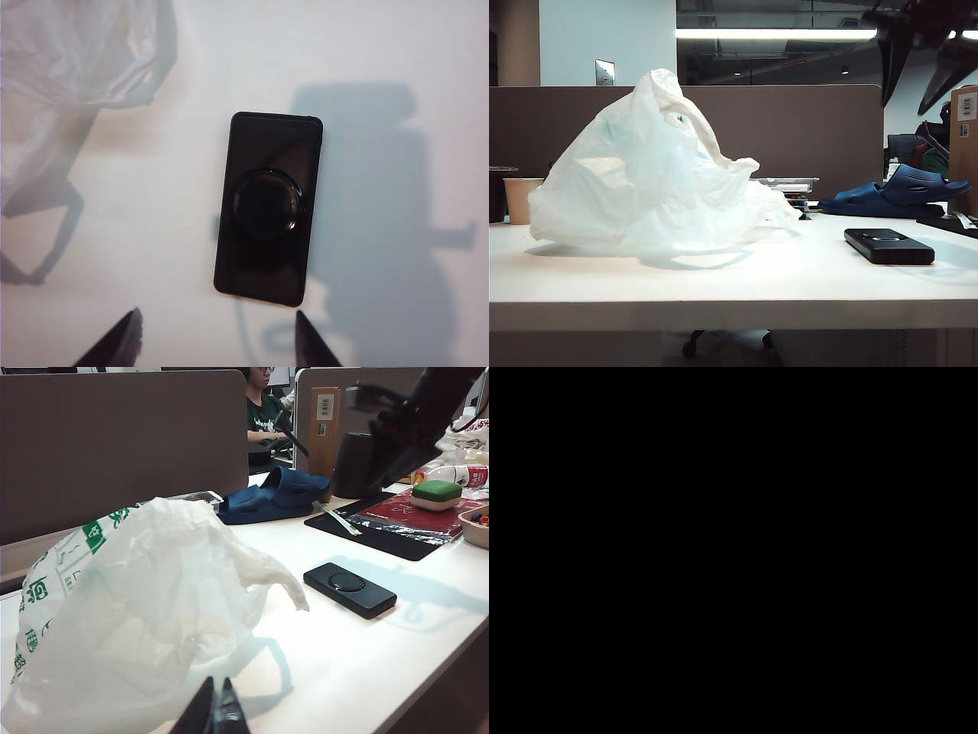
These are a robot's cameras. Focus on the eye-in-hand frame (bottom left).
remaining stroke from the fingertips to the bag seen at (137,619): 18 cm
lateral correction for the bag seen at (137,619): Left
